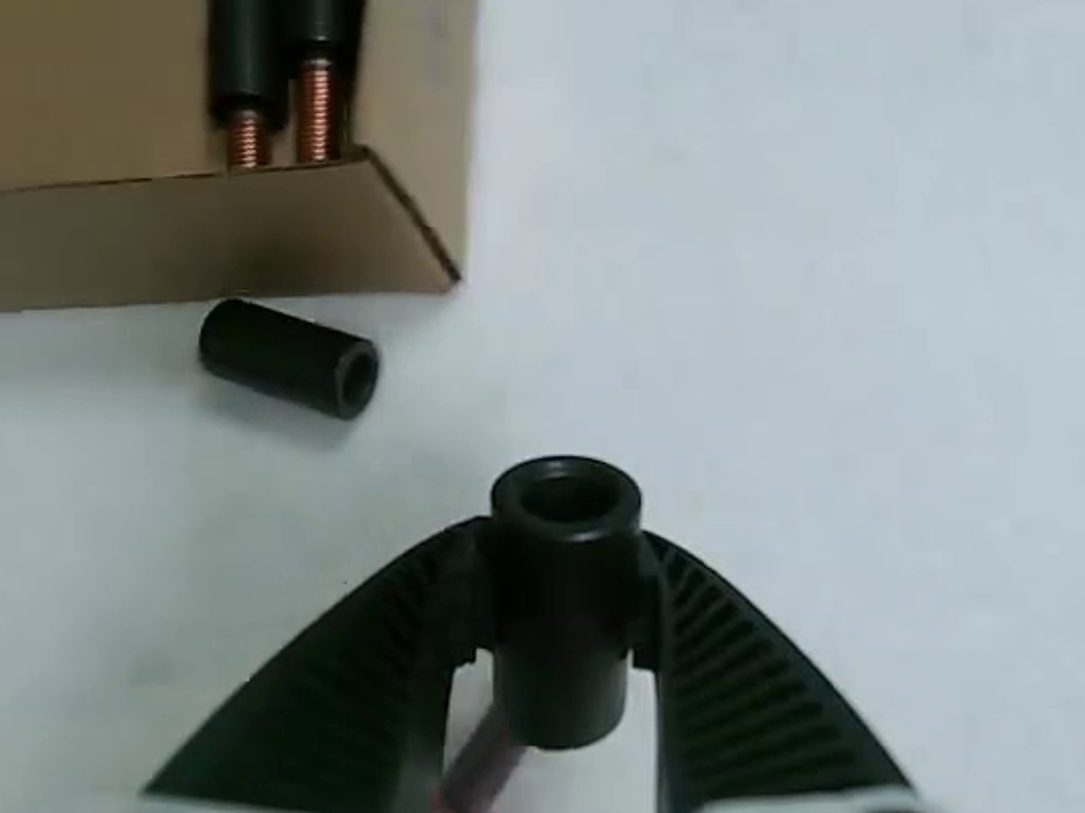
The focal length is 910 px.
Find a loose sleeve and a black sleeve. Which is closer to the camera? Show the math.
Loose sleeve: at (293, 359), depth: about 19.0 cm
Black sleeve: at (568, 607), depth: about 12.2 cm
Compare the depths: 12.2 < 19.0
Closer: black sleeve
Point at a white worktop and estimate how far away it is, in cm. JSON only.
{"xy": [899, 240], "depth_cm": 18.9}
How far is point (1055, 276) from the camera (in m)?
0.181
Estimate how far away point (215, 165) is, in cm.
23.5
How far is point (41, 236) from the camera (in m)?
0.192
